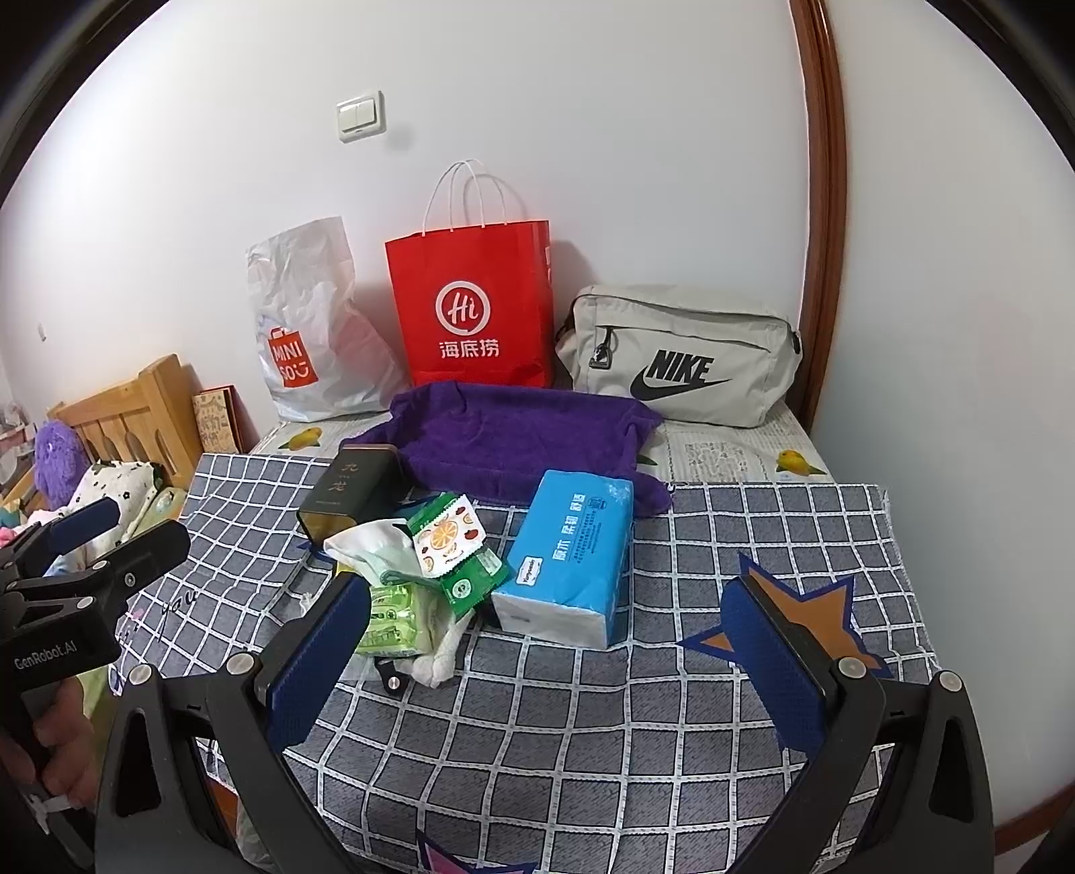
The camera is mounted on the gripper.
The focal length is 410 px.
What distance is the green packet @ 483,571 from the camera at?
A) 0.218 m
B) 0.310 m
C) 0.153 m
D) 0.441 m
B
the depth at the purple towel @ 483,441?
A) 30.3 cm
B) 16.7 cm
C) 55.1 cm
C
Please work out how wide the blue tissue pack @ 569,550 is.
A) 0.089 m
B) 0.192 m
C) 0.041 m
A
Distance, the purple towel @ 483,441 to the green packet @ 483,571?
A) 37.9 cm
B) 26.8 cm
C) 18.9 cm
B
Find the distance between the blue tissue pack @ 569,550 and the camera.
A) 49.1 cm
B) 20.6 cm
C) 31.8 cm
C
